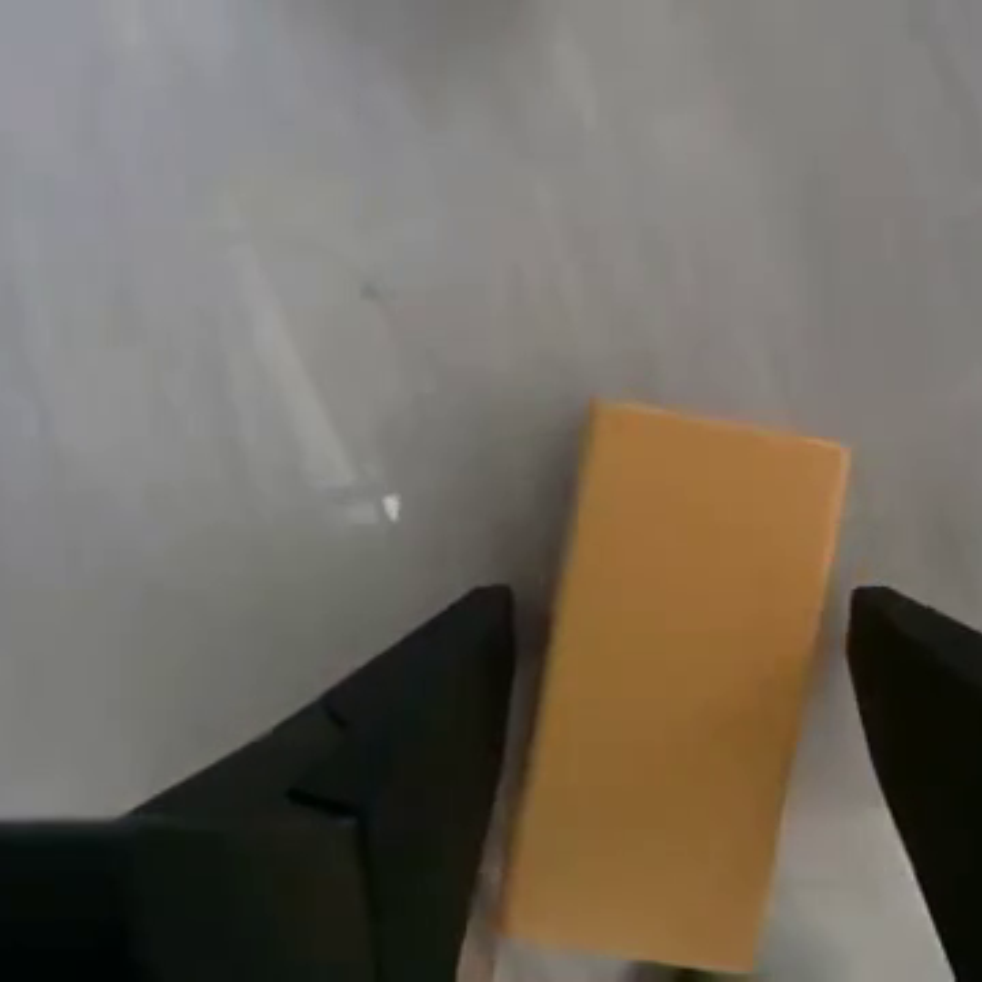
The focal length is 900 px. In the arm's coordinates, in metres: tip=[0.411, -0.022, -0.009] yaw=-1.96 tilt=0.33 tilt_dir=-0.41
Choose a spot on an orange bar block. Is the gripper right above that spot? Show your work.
Orange bar block: pixel (680, 696)
Going straight down, the gripper lands at: (703, 639)
Error right in the image ~ -0.004 m
Error up in the image ~ -0.003 m
Image right, in the arm's axes = (cos(yaw), sin(yaw)) = (cos(-1.96), sin(-1.96)) = (-0.379, -0.925)
Image up, in the arm's axes = (-sin(yaw), cos(yaw)) = (0.925, -0.379)
Move = error right * image right + error up * image up = -0.004 * (-0.379, -0.925) + (-0.003) * (0.925, -0.379) = (-0.001, 0.005) m
Target = tip + move = (0.411, -0.022) + (-0.001, 0.005) = (0.410, -0.017) m
Length of the move = sqrt((-0.001)**2 + 0.005**2) = 0.005 m
Lined up (within 0.02 m)? 0.005 < 0.02, so yes
